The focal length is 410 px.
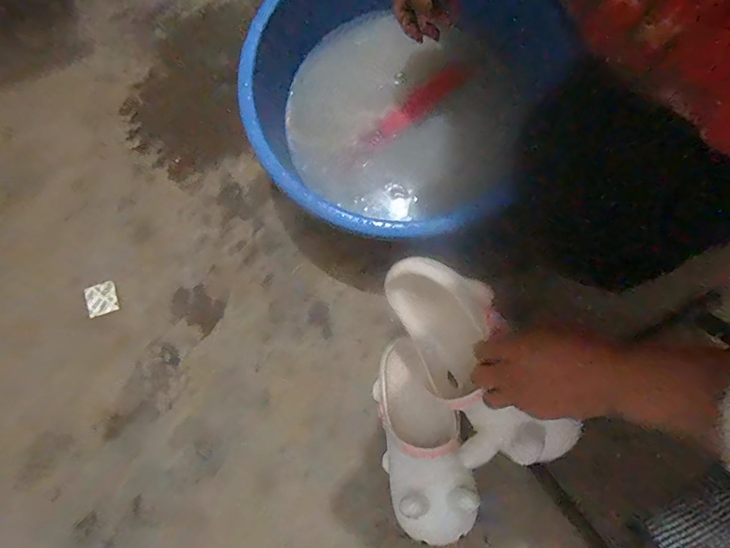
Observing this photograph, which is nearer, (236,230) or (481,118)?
(481,118)

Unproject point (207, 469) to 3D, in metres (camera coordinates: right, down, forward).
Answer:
(-0.198, 0.246, 0.517)

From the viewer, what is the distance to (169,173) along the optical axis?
1.984 feet

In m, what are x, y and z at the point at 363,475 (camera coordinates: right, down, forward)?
(-0.002, 0.257, 0.522)

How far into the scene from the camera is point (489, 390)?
336mm

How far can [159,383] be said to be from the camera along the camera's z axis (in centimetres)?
54.6

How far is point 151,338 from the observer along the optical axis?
1.839 ft

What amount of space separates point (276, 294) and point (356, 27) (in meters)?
0.39

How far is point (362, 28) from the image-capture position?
573 millimetres

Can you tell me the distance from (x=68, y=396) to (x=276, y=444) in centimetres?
28.6

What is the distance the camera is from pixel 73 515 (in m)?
0.51

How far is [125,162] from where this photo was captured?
59.8 cm

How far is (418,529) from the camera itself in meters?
0.46

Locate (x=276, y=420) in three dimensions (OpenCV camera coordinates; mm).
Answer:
(-115, 190, 532)

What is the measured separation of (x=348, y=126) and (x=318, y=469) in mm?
455

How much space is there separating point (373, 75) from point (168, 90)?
1.059ft

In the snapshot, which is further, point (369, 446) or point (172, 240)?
point (172, 240)

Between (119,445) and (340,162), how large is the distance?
1.536 feet

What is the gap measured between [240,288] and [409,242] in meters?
0.24

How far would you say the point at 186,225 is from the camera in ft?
1.93

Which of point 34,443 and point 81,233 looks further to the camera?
point 81,233
